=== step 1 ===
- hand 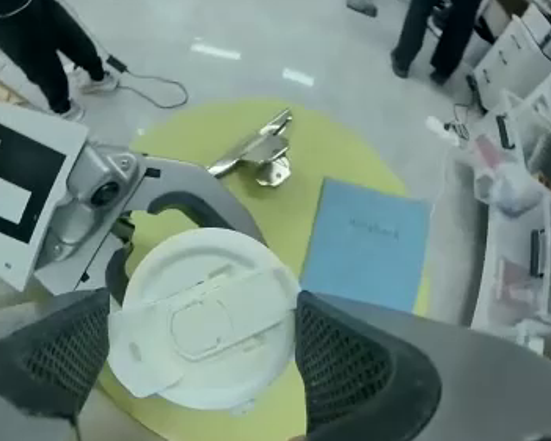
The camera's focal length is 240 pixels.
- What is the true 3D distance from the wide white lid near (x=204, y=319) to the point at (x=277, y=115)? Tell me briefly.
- About 13.2 in apart.
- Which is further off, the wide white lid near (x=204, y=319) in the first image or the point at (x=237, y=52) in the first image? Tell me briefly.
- That's the point at (x=237, y=52) in the first image.
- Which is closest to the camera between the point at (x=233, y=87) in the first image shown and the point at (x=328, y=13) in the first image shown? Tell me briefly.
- The point at (x=233, y=87) in the first image shown is closer.
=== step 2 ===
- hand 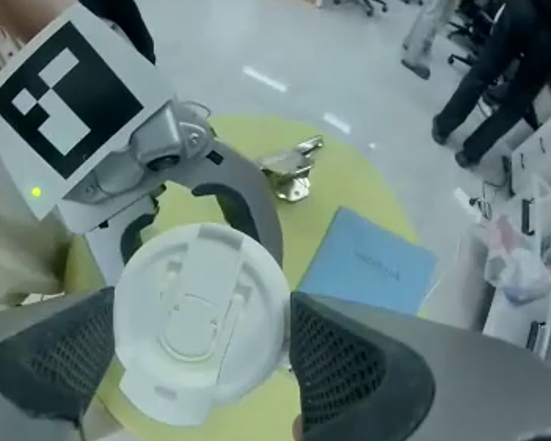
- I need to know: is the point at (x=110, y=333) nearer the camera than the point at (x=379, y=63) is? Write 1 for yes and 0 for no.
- 1
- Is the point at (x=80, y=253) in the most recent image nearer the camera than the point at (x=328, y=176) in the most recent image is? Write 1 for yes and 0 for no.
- 1
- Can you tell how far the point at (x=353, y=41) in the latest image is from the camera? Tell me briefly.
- Somewhere near 67.3 in.
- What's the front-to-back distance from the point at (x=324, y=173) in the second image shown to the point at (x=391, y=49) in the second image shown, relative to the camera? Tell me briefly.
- 54.8 in behind.
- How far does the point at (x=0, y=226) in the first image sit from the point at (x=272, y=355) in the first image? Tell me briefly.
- It comes to 6.0 in.
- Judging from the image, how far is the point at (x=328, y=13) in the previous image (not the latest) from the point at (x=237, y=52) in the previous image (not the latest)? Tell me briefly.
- About 34.2 in.
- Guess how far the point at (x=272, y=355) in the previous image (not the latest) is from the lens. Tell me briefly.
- The point at (x=272, y=355) in the previous image (not the latest) sits about 4.2 in away.
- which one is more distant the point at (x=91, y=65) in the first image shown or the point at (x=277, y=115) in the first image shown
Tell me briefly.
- That's the point at (x=91, y=65) in the first image shown.
